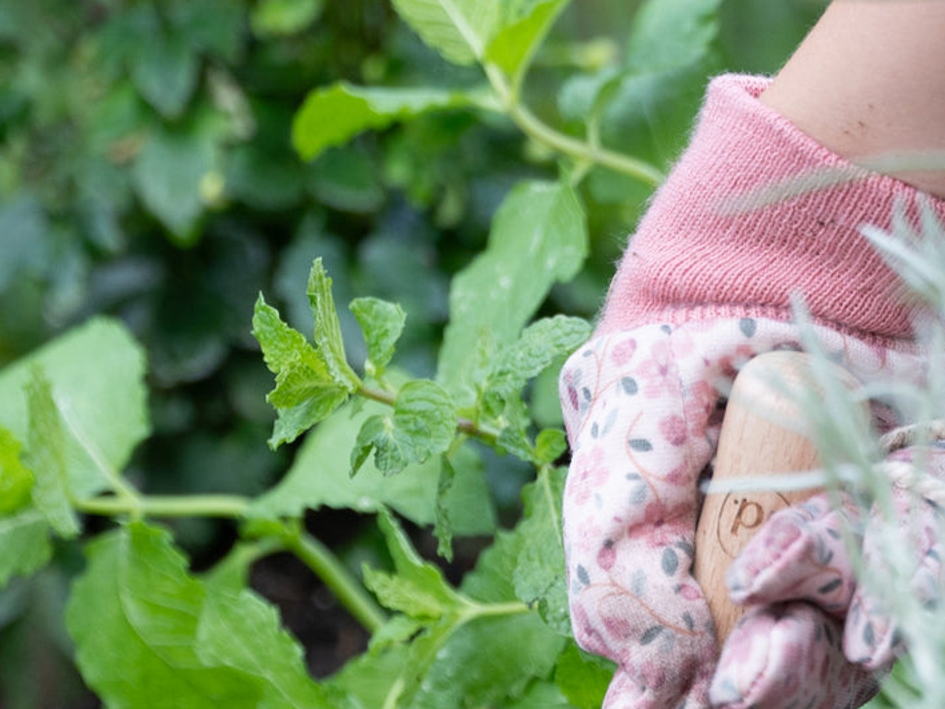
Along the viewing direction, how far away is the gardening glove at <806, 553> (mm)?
around 390 mm
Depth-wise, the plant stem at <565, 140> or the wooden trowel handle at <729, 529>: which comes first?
the wooden trowel handle
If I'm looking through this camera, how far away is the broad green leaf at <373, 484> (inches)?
around 21.9 in
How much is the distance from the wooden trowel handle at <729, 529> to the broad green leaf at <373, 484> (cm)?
around 15.6 cm
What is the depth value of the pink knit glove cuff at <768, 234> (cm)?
around 42.0 cm
